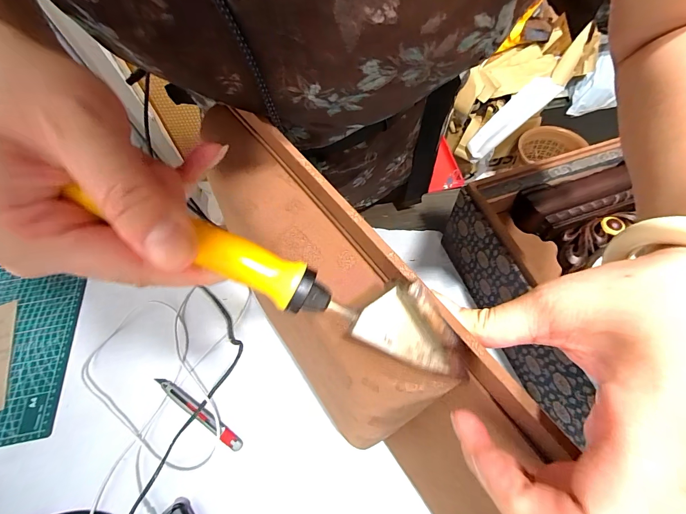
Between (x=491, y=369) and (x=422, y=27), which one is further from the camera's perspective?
(x=422, y=27)

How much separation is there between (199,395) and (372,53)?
465 mm

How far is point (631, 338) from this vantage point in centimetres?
11.2

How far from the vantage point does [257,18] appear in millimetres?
162

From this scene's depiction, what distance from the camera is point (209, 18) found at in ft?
0.560

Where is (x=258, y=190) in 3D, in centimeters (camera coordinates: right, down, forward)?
(-6.0, -4.7, 22.9)

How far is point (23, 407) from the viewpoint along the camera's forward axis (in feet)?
1.485

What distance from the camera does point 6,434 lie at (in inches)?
17.24

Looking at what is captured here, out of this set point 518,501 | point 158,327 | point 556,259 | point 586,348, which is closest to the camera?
point 518,501

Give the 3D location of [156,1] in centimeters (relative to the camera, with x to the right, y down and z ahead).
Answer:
(-9.1, -12.5, 15.8)

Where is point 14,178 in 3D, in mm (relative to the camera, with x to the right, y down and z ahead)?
(-108, -26, 106)

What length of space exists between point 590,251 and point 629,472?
410mm

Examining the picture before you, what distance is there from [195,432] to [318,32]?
45.2 centimetres

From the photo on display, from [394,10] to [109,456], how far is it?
63.0 cm

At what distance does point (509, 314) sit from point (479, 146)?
1.268 m

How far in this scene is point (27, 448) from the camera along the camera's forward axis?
0.434 metres

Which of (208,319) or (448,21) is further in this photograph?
(208,319)

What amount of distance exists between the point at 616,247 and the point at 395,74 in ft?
0.498

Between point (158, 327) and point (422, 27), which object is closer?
point (422, 27)

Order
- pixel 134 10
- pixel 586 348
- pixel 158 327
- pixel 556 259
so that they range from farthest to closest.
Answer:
pixel 158 327
pixel 556 259
pixel 134 10
pixel 586 348

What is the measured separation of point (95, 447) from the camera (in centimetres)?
46.5

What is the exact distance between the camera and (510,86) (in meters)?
1.155

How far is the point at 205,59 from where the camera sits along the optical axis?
18.5 cm
